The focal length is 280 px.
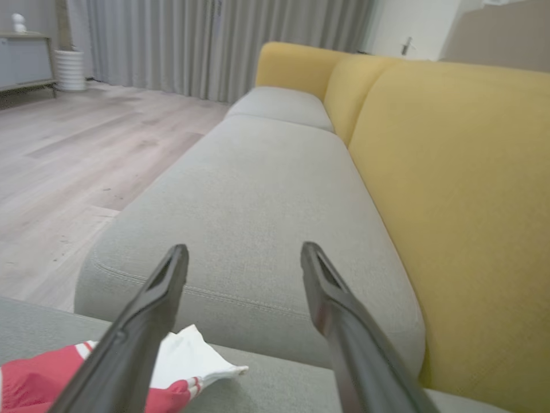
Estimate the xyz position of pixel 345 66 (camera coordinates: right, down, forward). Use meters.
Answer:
(0.429, -0.860, 1.868)

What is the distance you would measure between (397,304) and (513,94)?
1.236 feet

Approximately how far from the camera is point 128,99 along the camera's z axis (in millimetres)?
2716

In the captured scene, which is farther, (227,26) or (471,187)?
(227,26)

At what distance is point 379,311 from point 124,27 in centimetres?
382.4

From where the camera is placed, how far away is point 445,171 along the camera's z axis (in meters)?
0.558

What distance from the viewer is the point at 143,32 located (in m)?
3.053

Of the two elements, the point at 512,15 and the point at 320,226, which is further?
the point at 512,15

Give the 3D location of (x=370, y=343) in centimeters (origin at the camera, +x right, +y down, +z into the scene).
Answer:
(2.3, 3.3, 6.8)

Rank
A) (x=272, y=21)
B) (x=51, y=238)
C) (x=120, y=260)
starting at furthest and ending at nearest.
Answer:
(x=272, y=21), (x=51, y=238), (x=120, y=260)

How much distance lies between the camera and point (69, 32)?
2.500 meters

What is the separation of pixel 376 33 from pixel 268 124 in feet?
6.645

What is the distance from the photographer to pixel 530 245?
0.354 m

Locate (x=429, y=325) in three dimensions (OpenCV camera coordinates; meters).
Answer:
(0.247, 0.191, 0.464)

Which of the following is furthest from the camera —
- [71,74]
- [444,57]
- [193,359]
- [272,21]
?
[272,21]

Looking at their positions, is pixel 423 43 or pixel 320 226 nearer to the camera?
pixel 320 226

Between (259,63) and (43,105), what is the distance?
1.820m

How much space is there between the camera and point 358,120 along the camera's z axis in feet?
4.328

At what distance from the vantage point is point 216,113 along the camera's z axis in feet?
9.152

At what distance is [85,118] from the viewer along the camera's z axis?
2014mm

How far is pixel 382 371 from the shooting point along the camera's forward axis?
64 mm

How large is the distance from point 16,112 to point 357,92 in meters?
2.321

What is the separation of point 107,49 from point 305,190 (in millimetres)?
3607
